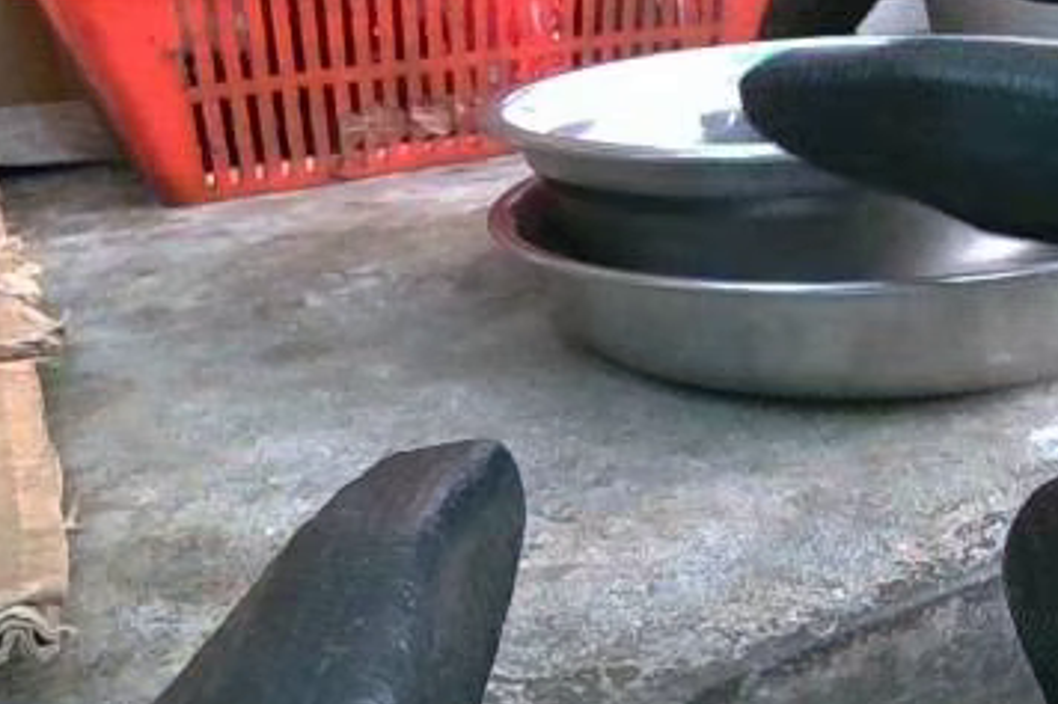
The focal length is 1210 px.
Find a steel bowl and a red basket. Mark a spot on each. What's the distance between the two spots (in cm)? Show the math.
Steel bowl: pixel (1023, 310), depth ~ 21.0 cm
Red basket: pixel (292, 66), depth ~ 42.5 cm
Offset in the image plane ~ 22.2 cm
Depth offset = 42.5 - 21.0 = 21.5 cm
Distance = sqrt(offset in the image plane**2 + depth offset**2) = sqrt(22.2**2 + 21.5**2) = 30.9 cm
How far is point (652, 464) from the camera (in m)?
0.21
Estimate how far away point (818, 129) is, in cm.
16.3
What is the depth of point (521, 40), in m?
0.47
